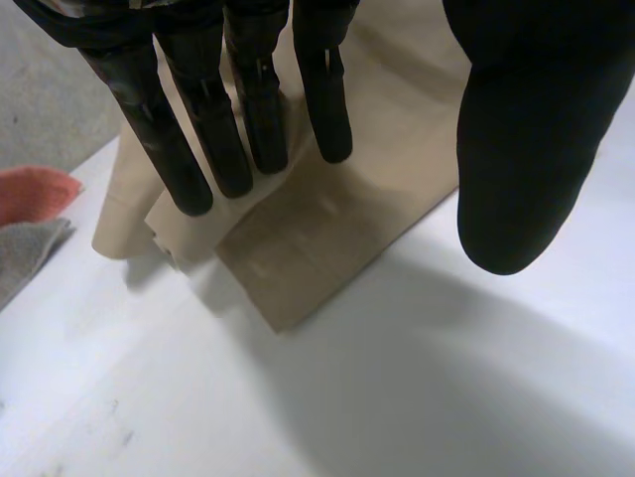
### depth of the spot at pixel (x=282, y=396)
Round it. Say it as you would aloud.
Sixteen centimetres.

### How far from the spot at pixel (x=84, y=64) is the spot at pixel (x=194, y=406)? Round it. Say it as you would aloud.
Sixty-four centimetres.

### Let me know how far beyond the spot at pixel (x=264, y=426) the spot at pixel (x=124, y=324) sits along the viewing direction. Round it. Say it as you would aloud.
Nine centimetres.

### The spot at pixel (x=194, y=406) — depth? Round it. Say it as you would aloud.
Seventeen centimetres.

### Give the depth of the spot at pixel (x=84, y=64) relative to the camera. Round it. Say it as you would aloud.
Sixty centimetres.

